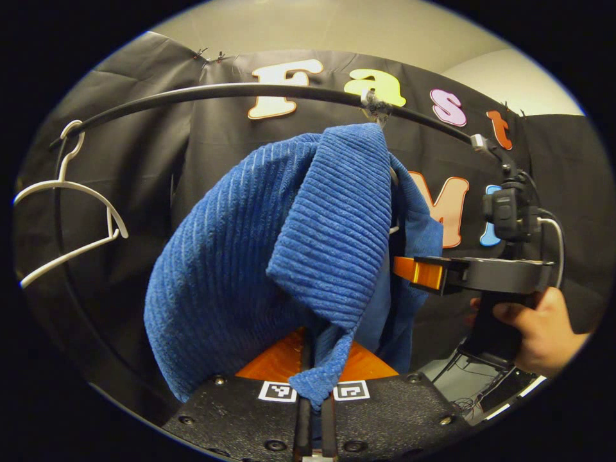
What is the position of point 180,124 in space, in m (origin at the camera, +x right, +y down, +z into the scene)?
(-0.425, -0.400, 0.494)

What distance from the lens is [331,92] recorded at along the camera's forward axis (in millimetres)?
162

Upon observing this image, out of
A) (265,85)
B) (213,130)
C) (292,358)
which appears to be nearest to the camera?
(292,358)

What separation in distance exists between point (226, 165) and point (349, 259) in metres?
0.60

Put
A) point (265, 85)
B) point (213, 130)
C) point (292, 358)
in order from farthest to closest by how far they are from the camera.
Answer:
point (213, 130), point (265, 85), point (292, 358)

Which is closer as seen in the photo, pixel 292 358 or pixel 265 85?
pixel 292 358

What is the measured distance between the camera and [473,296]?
60.8cm

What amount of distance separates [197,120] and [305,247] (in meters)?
0.73

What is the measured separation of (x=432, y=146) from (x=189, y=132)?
0.84 meters

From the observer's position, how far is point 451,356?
63.3 centimetres

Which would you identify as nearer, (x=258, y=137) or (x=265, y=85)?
(x=265, y=85)

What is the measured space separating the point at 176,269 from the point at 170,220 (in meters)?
0.63

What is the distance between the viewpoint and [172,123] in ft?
1.53

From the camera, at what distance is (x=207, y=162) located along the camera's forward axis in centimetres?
55.8

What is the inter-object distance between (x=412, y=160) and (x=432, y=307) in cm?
64.9

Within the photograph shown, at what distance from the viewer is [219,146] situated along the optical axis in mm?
558

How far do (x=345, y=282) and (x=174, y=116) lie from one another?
74.8 cm

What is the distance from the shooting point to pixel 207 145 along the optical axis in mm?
550

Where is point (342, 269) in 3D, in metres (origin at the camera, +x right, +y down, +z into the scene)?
(0.015, 0.019, 0.085)

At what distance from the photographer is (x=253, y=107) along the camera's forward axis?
0.55m

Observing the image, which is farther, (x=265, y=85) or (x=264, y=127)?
(x=264, y=127)

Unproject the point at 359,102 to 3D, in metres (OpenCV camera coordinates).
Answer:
(0.052, -0.157, 0.174)

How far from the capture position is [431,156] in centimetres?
57.9
